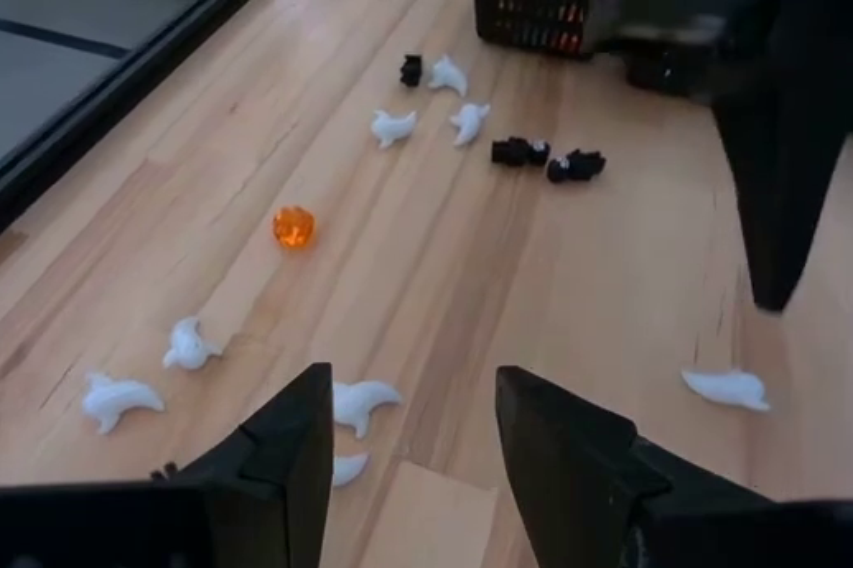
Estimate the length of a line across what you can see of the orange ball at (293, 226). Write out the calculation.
True size ≈ 2.3 cm
Edges: (293, 206), (293, 249)
Apparent size = 249 − 206 = 43 px
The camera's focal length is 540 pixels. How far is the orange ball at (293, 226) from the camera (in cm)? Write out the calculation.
Distance = focal length × true size / apparent size = 540 × 2.3 / 43 = 28.9 cm
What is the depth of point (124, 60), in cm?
36.2
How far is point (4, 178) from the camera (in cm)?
29.5
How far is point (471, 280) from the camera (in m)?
0.275
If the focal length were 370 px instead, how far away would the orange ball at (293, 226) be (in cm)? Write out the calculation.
Distance = focal length × true size / apparent size = 370 × 2.3 / 43 = 19.8 cm
